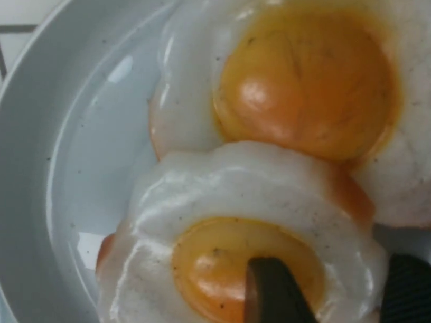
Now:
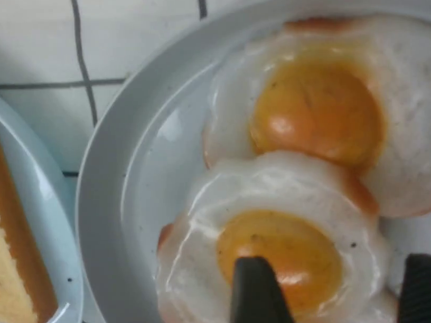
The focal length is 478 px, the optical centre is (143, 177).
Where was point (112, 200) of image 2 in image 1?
[34, 188]
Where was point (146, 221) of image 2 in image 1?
[79, 216]
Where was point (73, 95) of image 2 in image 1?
out of view
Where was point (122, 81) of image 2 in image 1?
[39, 28]
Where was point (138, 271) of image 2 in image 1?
[73, 274]
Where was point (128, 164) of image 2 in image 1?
[53, 142]
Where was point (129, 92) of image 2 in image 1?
[46, 45]
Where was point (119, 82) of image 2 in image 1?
[34, 29]
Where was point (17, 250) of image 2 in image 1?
out of view
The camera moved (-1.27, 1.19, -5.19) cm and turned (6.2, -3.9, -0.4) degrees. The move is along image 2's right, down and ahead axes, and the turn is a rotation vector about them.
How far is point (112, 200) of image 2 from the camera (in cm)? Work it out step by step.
Match in image 1: (34, 188)
Lens distortion: small
Without the rotation = (34, 188) rotated by (-6.2, 3.9, 0.4) degrees = (67, 239)
Disparity in x = 67 − 112 = -45 px
Pixels from centre = 67 − 143 = -76 px
Depth = (focal length × move right − pixels from centre × move ahead) / disparity = (478 × (-1.27) − (-76) × (-5.19)) / (-45) = (-607.06 − 394.44) / (-45) = -1001.5 / (-45) = 22.3 cm
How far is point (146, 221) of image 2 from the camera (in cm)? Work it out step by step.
Match in image 1: (79, 216)
Lens distortion: small
Without the rotation = (79, 216) rotated by (-6.2, 3.9, 0.4) degrees = (111, 268)
Disparity in y = 268 − 221 = 47 px
Pixels from centre = 268 − 177 = 91 px
Depth = (focal length × move down − pixels from centre × move ahead) / disparity = (478 × 1.19 − 91 × (-5.19)) / 47 = (568.82 − (-472.29)) / 47 = 1041.11 / 47 = 22.2 cm
